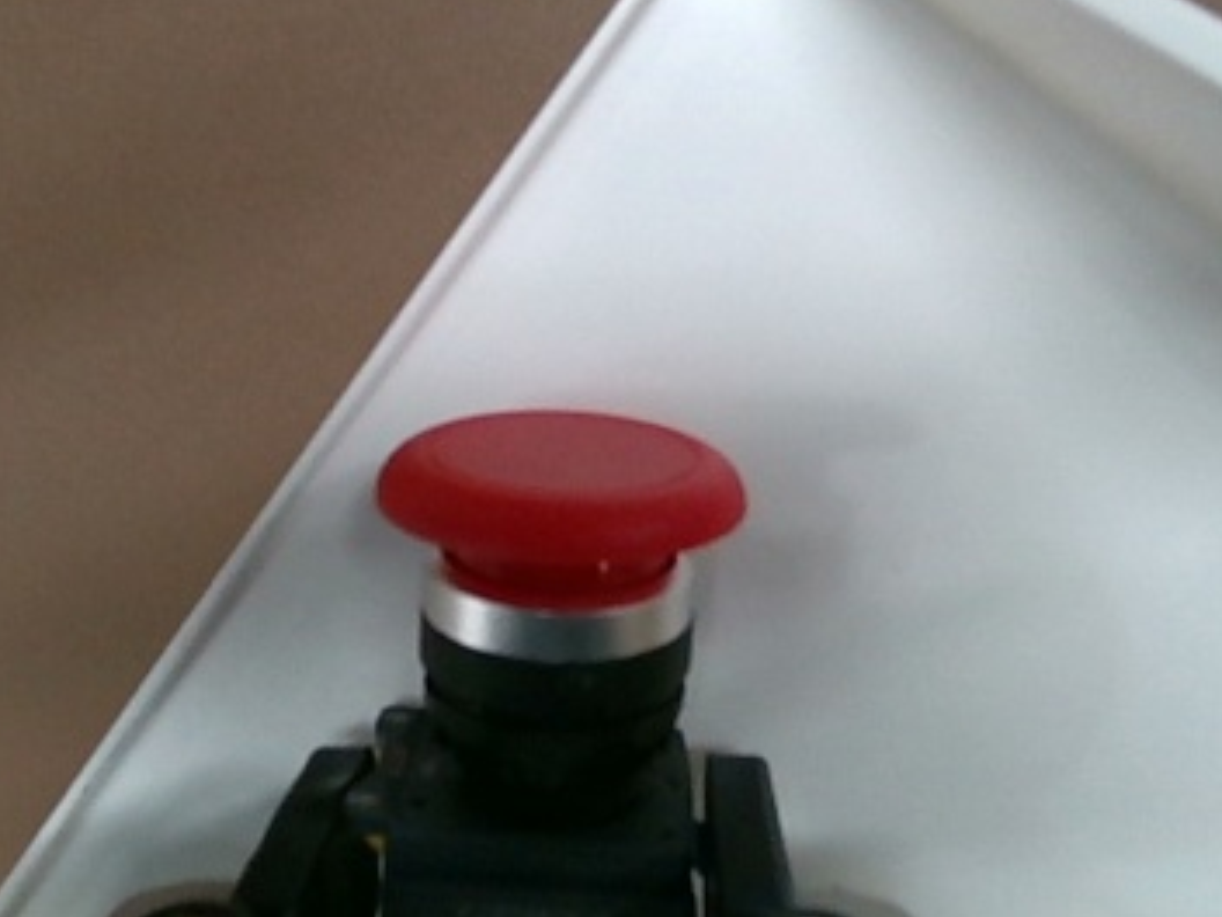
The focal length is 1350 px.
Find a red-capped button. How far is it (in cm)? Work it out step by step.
Position in the image: (567, 512)
Edges: (383, 510), (744, 510)
Size in pixels = 744 − 383 = 361 px
Actual size ≈ 3.8 cm
Distance from the camera = focal length × actual size / size in pixels = 1350 × 3.8 / 361 = 14.2 cm
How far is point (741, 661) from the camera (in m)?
0.171
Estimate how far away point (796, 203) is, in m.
0.157
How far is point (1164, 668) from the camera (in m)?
0.174
